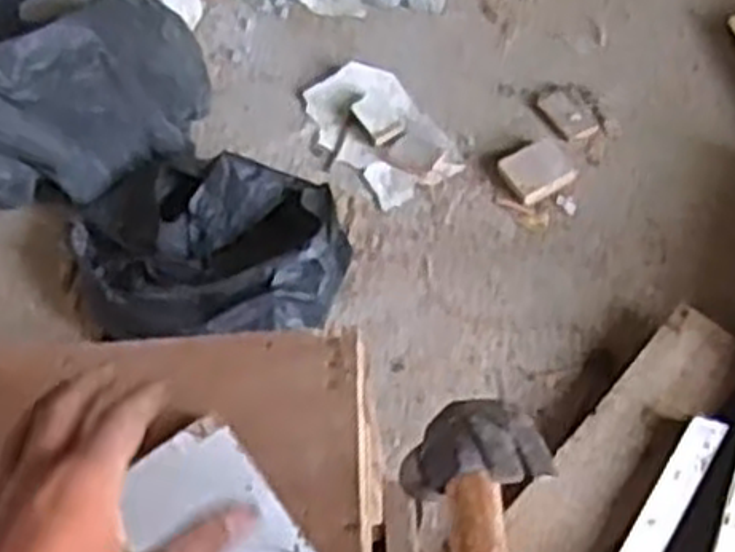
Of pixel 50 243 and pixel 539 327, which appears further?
pixel 50 243

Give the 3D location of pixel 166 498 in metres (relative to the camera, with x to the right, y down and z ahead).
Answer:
(-0.098, 0.110, 0.558)

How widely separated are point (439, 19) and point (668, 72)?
0.718ft

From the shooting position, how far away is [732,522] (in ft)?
2.29

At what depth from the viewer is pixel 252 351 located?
61.2 cm

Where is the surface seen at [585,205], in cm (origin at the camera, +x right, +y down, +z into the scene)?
(18.2, -5.9, 89.6)

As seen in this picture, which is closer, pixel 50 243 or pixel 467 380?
pixel 467 380

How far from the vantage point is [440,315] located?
2.815 ft

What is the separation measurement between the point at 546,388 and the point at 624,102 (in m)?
0.29

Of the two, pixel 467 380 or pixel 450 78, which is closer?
pixel 467 380

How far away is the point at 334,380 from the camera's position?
0.60 meters

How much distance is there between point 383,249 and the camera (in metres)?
0.89

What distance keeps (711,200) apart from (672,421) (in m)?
0.22

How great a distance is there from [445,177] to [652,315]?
211mm

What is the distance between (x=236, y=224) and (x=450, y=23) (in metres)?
0.30

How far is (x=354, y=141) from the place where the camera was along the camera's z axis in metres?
0.94

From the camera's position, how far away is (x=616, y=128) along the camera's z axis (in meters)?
0.93

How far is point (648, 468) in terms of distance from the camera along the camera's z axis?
0.75m

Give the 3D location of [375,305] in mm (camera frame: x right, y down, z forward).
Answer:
(7, 23, 866)

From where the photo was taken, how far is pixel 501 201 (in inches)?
35.61

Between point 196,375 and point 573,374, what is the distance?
0.33 meters
